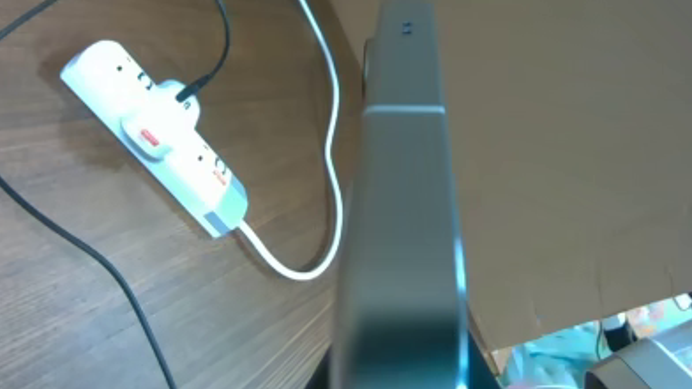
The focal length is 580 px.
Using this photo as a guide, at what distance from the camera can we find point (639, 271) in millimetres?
903

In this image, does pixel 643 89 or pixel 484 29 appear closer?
pixel 643 89

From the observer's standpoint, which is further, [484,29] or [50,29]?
[484,29]

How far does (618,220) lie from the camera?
891mm

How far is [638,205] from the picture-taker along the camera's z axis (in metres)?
0.872

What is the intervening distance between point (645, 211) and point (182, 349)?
720mm

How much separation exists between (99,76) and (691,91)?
78.1 cm

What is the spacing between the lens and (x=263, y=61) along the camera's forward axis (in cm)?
75.7

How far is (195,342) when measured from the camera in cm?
51.5

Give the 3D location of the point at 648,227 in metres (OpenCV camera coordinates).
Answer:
(0.483, 0.053, 0.876)

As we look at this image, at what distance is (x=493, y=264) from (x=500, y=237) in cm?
5.3

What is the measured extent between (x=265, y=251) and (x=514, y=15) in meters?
0.545

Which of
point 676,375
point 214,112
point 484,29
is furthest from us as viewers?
point 484,29

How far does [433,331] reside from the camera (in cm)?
6.2

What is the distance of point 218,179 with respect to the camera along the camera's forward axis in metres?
0.568

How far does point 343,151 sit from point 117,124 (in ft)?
1.290

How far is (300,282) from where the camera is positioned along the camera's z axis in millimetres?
663

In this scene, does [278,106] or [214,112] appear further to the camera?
[278,106]

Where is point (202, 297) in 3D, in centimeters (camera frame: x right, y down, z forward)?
(-12.8, 9.2, 53.6)

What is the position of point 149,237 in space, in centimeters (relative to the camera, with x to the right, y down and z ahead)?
(-16.8, 3.6, 51.1)

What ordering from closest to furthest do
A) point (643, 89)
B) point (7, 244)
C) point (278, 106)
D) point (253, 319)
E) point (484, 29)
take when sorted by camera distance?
point (7, 244)
point (253, 319)
point (278, 106)
point (643, 89)
point (484, 29)

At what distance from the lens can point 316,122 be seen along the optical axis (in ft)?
2.679

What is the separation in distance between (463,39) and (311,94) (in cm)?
27.2
